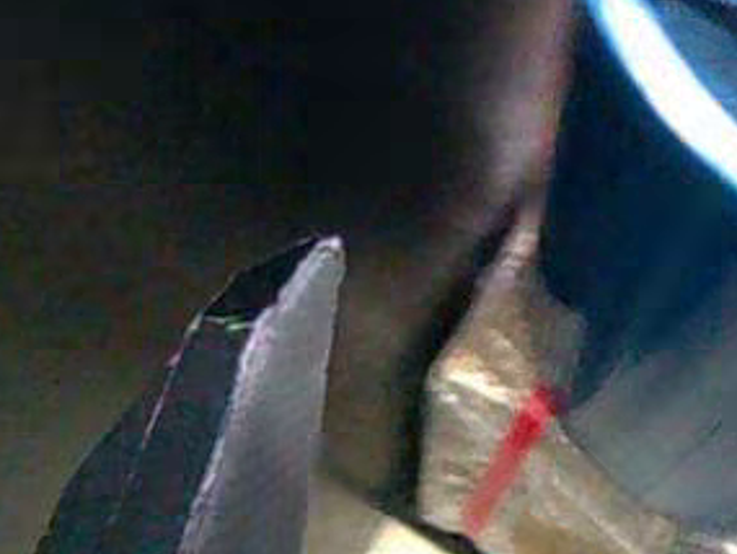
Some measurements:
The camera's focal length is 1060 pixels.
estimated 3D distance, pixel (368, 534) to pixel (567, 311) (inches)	13
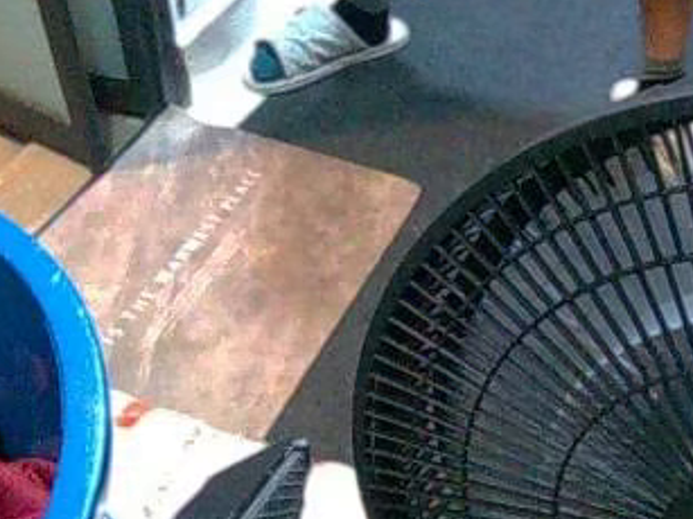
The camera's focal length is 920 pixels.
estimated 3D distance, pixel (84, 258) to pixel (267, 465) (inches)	40
